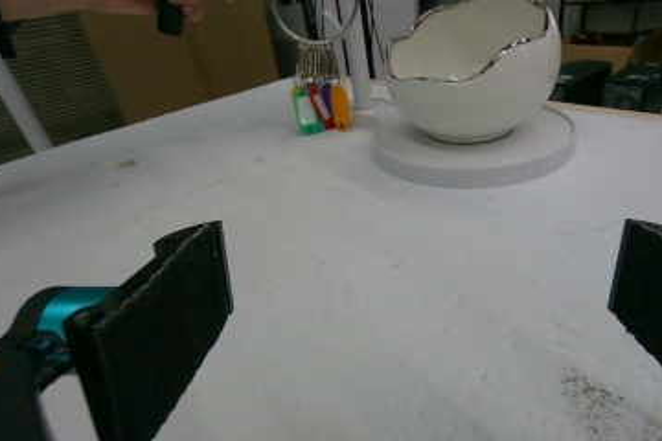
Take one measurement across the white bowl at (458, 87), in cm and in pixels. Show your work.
Real span ≈ 12.5 cm
Edges: (388, 71), (558, 71)
Span in pixels = 558 - 388 = 170 px
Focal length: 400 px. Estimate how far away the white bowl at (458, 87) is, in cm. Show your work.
Depth = focal length * real span / span in pixels = 400 * 12.5 / 170 = 29.4 cm
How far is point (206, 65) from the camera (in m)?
2.01
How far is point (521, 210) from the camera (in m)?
0.25
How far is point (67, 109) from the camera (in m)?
2.92
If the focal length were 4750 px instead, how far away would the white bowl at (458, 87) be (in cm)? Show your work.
Depth = focal length * real span / span in pixels = 4750 * 12.5 / 170 = 349.3 cm
